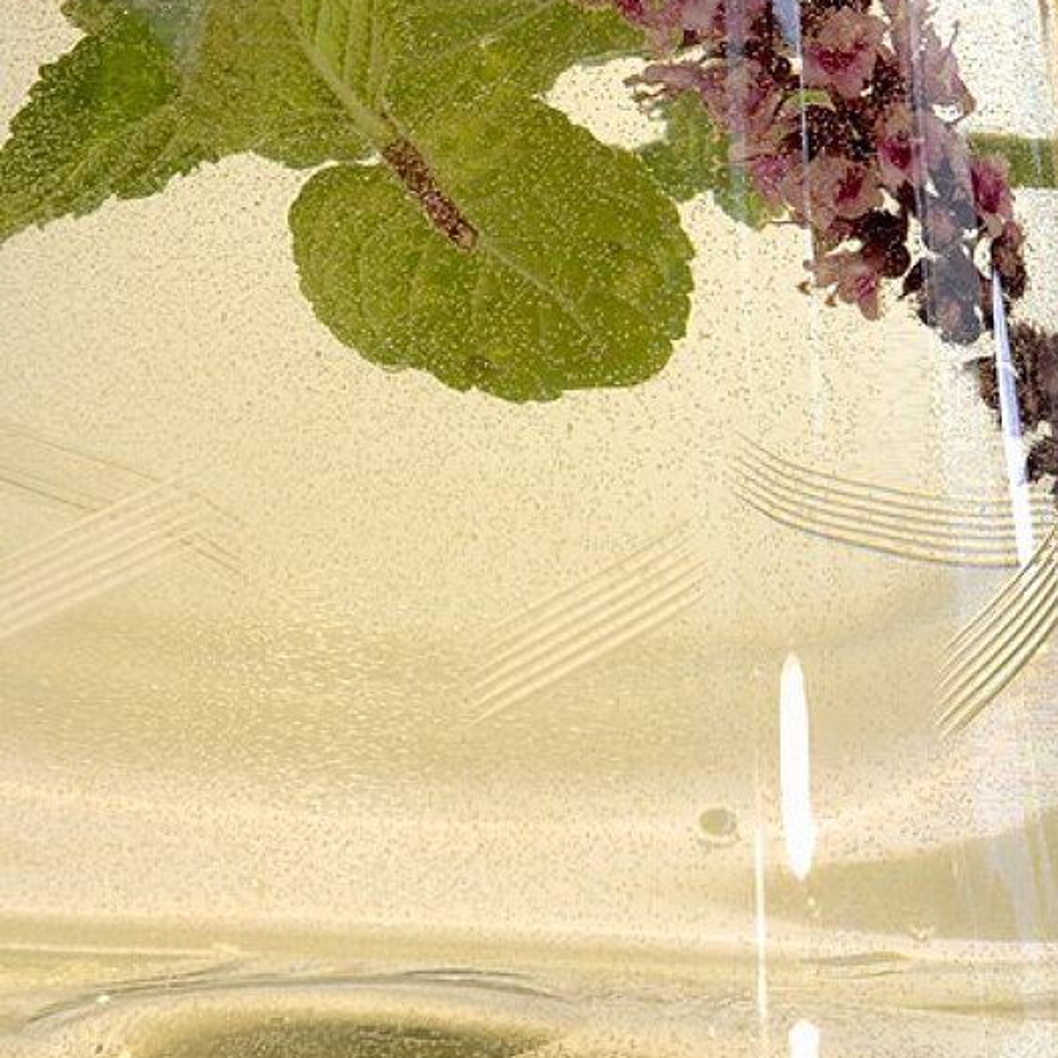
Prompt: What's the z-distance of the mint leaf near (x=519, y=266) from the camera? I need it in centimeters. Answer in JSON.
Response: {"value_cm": 38.6}

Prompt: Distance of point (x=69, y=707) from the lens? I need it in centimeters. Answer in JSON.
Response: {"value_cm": 37.8}

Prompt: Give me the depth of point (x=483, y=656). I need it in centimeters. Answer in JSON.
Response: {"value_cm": 37.4}

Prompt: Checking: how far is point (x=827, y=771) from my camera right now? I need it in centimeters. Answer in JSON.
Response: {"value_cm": 38.1}

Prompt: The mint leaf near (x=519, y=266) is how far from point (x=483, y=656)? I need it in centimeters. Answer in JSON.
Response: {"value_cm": 3.1}

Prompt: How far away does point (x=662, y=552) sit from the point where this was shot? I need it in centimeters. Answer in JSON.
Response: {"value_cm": 37.8}

